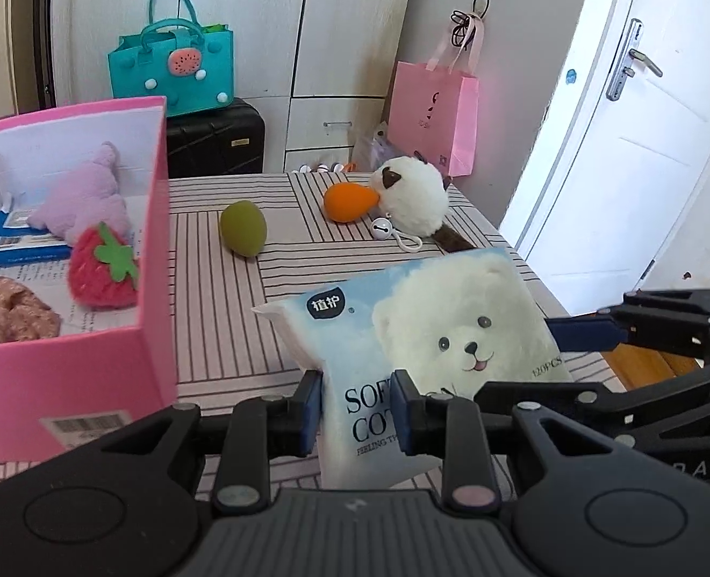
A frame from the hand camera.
Between the point at (293, 366) and the point at (386, 121), the one that comes first in depth is the point at (293, 366).
The camera sees the point at (478, 72) at a depth of 84.2 centimetres.
Depth-wise, the point at (296, 112) exceeds the point at (232, 288) by 82.6 centimetres.
